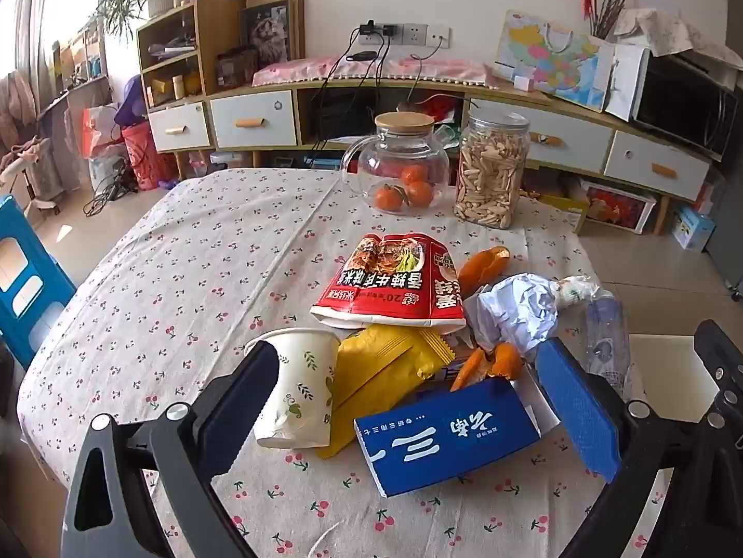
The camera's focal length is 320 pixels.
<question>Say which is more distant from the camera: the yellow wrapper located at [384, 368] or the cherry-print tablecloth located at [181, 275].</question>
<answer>The cherry-print tablecloth.</answer>
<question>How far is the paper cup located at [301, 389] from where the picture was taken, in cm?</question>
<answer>18.9 centimetres.</answer>
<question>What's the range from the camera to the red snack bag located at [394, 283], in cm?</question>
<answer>25.4 centimetres.</answer>
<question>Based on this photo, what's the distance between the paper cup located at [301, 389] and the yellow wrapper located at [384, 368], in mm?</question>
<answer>65 millimetres.</answer>
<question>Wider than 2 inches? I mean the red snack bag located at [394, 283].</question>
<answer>Yep.</answer>
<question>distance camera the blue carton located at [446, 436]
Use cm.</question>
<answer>16.9 centimetres.</answer>
